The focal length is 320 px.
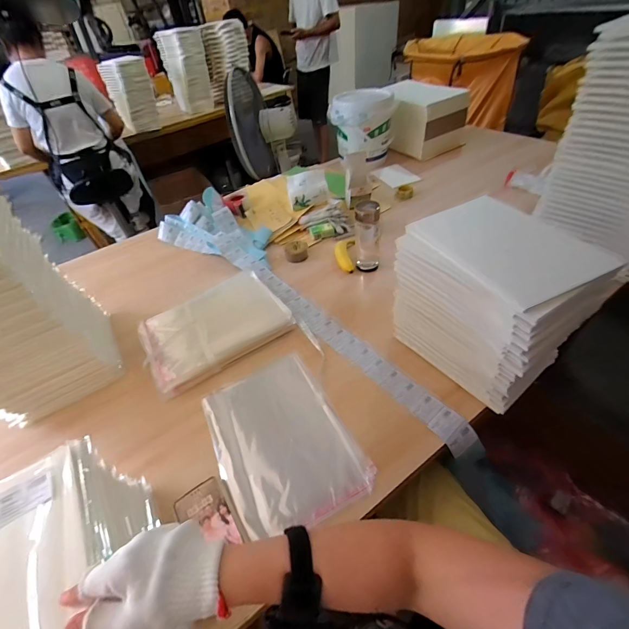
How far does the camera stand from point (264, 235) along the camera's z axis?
1.04 m

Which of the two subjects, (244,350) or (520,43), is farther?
(520,43)

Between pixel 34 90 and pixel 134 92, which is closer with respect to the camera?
pixel 34 90

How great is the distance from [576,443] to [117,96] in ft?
10.12

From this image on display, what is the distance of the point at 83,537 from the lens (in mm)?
324

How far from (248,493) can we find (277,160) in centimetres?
141.3

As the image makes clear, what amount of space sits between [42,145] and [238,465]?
2105 millimetres

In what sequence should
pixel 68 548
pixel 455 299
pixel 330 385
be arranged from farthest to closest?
pixel 330 385 → pixel 455 299 → pixel 68 548

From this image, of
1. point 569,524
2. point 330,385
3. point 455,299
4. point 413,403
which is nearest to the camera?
point 455,299

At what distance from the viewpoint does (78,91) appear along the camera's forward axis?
1701 mm

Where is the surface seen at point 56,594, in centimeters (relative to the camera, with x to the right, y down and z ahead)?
(-23.4, 25.4, 29.1)

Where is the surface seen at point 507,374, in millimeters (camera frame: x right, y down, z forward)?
(314, 98, 521)

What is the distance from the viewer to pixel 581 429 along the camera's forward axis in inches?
42.60

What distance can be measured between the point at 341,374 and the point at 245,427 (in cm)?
23.2

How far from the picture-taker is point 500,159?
1177 mm

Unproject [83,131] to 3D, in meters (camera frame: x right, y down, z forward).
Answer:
(-1.246, -0.986, 1.725)

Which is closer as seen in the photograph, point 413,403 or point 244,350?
point 413,403

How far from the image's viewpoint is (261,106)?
148.3 cm

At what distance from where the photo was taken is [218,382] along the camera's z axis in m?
0.72

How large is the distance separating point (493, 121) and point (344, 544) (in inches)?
108.36

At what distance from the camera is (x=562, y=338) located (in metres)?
0.60

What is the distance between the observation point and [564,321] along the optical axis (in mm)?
581

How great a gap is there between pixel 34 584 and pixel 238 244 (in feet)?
2.86
